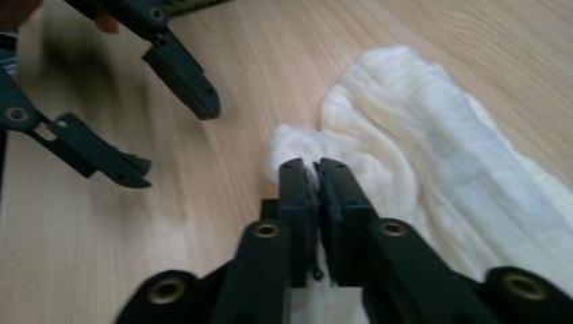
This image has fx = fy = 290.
- greater camera distance (the spot at <507, 89>, the cloth at <418, 155>): the spot at <507, 89>
- line length the spot at <177, 239> to the cloth at <418, 155>: 0.114 meters
- sensor-to-spot at <395, 103> distance: 0.141 meters
- range offset the spot at <511, 112> behind the spot at <56, 130>: 0.050 meters
- farther from camera (the spot at <104, 242> vs the spot at <447, 41>): the spot at <447, 41>
- real distance the spot at <507, 89> to the spot at <447, 41>: 0.045 meters
- depth of the spot at <177, 239>: 0.129 meters
